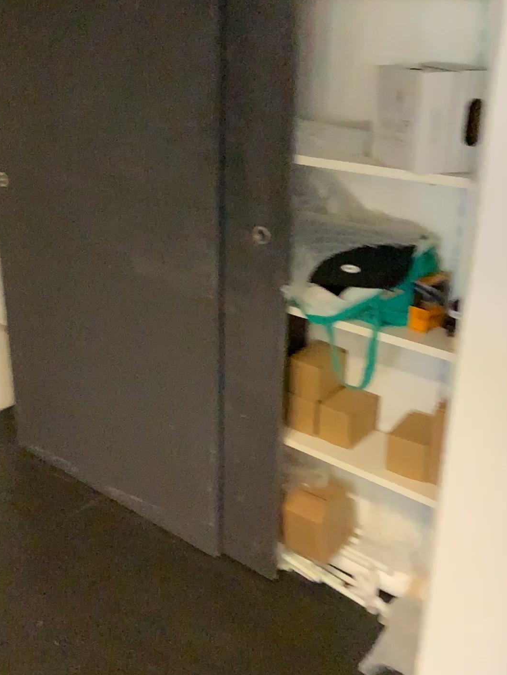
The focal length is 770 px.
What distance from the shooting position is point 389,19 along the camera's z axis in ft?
5.97

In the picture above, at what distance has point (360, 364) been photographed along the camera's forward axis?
80.4 inches

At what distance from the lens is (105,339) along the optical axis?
242 centimetres

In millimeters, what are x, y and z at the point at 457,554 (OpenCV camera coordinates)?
(453, 482, 1728)

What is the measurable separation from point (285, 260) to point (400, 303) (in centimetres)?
32

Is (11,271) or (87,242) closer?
(87,242)

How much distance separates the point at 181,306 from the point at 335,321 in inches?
18.3

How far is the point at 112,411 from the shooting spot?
251 centimetres

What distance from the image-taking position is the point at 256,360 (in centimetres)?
209

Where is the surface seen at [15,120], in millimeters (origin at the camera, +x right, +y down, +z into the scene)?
(-757, -691, 2400)

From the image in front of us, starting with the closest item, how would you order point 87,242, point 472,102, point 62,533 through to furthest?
1. point 472,102
2. point 87,242
3. point 62,533

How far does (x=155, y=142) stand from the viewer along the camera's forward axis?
203 centimetres

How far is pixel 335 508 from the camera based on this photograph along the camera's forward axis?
2251 millimetres

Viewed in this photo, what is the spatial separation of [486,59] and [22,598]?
188 cm

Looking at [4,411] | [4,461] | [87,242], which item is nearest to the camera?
[87,242]

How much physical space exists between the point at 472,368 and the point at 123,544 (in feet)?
4.51

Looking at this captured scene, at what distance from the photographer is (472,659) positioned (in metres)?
1.79

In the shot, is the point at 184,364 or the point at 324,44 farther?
the point at 184,364

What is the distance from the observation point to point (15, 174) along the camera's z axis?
8.15 ft

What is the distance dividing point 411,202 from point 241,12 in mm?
625

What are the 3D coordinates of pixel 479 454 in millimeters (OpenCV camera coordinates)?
(470, 243, 1611)

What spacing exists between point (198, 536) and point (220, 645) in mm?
398

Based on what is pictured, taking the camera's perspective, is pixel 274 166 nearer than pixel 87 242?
Yes
